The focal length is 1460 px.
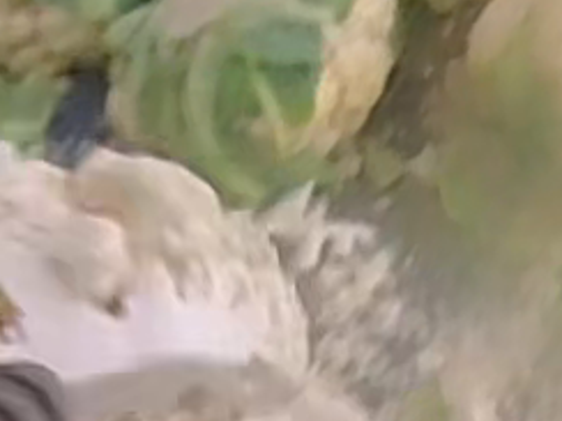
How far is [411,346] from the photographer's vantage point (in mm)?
717

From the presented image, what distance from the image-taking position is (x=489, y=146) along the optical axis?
81.7 centimetres

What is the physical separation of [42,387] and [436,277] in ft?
1.35

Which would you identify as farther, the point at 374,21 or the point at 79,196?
the point at 374,21

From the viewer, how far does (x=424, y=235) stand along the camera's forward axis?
0.77m

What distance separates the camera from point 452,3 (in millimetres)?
856

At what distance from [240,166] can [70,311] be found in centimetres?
38.2

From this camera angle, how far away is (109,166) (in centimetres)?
40.6

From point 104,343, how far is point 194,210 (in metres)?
0.05

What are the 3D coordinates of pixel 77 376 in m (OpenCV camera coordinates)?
(-0.051, 0.042, 0.369)

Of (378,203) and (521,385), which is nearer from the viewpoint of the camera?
(521,385)

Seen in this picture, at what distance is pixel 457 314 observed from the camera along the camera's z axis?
73.3cm

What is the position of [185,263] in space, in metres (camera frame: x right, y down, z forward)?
(-0.026, 0.015, 0.402)

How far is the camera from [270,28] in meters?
0.73

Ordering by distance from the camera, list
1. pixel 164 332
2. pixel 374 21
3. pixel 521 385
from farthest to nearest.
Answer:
1. pixel 374 21
2. pixel 521 385
3. pixel 164 332

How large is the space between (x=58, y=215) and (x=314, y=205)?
1.273 ft

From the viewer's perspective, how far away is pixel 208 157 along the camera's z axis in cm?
75.8

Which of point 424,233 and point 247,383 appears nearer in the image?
point 247,383

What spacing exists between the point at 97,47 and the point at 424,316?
0.24 meters

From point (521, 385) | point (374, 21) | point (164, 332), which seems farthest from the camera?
point (374, 21)

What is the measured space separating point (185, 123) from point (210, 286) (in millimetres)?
360

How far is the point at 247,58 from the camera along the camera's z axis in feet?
2.39

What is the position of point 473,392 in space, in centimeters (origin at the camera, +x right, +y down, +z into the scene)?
(9.1, 8.6, 69.1)
